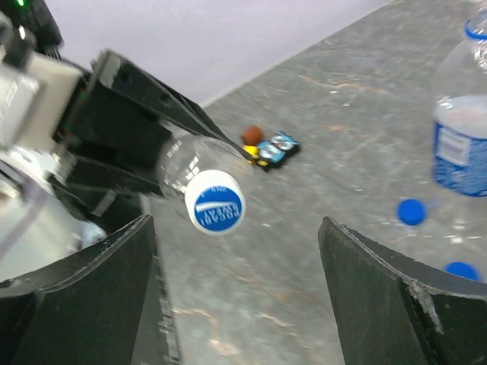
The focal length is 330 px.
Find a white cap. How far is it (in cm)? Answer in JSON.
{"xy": [214, 198], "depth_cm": 16.3}
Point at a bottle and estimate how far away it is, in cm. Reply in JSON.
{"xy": [205, 171], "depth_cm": 17.6}
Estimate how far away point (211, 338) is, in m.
0.378
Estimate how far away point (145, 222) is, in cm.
13.3
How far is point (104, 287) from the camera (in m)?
0.092
